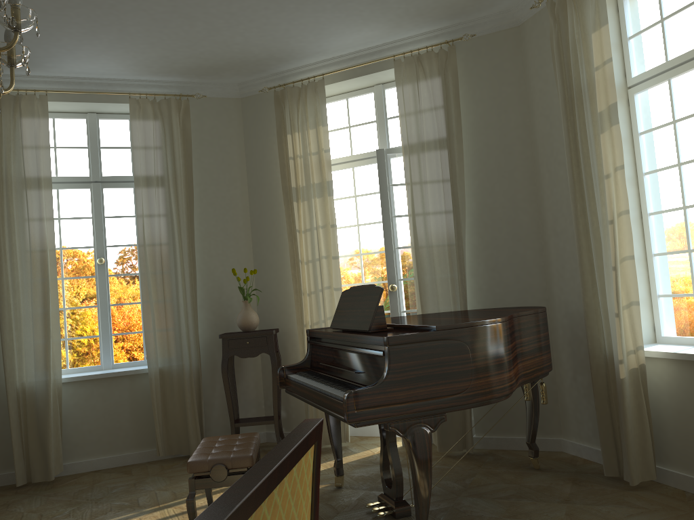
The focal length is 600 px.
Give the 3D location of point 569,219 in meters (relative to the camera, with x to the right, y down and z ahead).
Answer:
(1.69, -0.31, 4.57)

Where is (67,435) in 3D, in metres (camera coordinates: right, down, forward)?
(-2.50, 1.57, 5.38)

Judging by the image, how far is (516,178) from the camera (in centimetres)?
498

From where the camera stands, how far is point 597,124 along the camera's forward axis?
13.1 ft

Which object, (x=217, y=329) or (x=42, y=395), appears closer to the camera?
(x=42, y=395)

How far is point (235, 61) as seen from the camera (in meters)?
5.52

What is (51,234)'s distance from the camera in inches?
209

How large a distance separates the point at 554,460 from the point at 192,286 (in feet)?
11.5

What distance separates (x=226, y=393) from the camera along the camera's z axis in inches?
217

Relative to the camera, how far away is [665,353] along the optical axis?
3.75 metres

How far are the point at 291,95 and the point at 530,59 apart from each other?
7.15 ft

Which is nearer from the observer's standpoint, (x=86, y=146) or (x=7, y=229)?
(x=7, y=229)

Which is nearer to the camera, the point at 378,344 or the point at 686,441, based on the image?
the point at 378,344

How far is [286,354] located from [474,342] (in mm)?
3006

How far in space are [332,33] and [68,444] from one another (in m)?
4.29

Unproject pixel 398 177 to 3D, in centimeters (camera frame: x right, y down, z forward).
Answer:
(48, -76, 552)

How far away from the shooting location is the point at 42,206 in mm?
5248

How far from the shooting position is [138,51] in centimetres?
513

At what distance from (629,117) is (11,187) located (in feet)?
16.7

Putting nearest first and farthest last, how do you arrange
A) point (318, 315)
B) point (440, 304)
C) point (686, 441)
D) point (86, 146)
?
point (686, 441) → point (440, 304) → point (318, 315) → point (86, 146)

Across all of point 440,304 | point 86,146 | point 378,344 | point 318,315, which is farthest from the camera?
point 86,146

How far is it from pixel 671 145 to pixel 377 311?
235 cm

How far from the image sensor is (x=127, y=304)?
234 inches
